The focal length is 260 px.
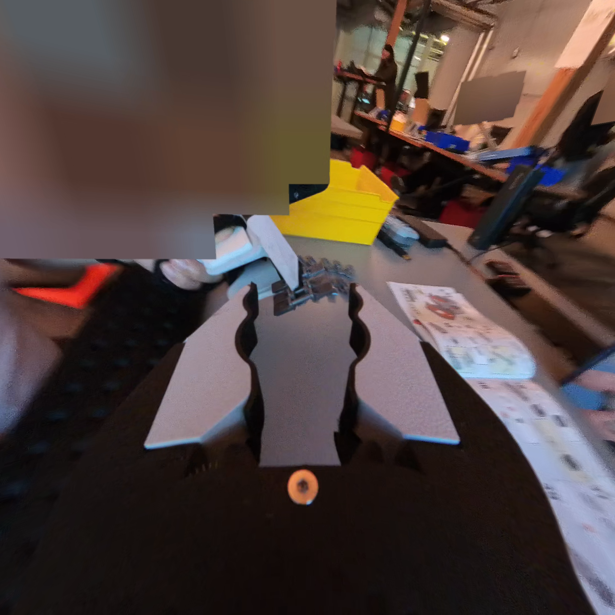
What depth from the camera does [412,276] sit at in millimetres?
466

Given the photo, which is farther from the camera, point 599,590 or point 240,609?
point 599,590

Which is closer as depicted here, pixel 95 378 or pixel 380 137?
pixel 95 378

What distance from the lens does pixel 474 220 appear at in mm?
2728

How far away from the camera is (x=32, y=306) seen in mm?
325

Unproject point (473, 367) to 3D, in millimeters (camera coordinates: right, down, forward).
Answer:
(195, 71, 303)

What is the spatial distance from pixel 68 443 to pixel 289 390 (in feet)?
0.519

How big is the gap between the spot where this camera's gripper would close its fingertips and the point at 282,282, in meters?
0.025

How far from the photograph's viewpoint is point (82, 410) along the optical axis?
0.589ft

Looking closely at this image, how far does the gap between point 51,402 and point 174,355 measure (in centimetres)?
17.1

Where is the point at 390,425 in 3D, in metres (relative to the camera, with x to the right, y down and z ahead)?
(0.021, 0.030, 0.065)

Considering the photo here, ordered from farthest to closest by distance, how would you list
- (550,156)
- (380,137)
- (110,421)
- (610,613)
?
1. (380,137)
2. (550,156)
3. (610,613)
4. (110,421)

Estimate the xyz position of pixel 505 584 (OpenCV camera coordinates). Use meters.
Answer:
(0.030, 0.042, 0.039)

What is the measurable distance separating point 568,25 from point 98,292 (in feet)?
23.982

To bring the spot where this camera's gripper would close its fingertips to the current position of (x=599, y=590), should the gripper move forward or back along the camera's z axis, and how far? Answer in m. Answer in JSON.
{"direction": "forward", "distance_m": 0.026}

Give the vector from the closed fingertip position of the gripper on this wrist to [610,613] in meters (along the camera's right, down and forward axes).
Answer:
(0.202, 0.216, 0.018)

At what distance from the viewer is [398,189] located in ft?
10.514

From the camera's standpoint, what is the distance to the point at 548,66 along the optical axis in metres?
4.328

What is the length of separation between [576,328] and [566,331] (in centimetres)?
3.1

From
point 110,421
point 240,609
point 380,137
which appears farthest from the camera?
point 380,137

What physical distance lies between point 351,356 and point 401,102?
17.325 ft

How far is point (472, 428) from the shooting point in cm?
6.4

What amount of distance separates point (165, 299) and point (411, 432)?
0.917ft

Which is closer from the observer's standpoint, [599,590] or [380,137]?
[599,590]

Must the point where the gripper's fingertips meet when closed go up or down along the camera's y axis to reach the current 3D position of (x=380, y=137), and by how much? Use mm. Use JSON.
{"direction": "up", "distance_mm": 2413}

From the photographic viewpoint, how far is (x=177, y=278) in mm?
221

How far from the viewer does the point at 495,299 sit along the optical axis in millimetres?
462
